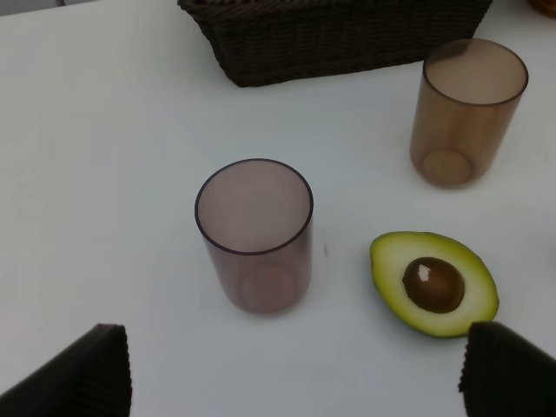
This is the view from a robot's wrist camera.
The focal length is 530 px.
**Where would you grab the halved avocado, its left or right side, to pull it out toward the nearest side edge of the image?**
right

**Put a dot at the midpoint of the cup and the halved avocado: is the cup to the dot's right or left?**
left

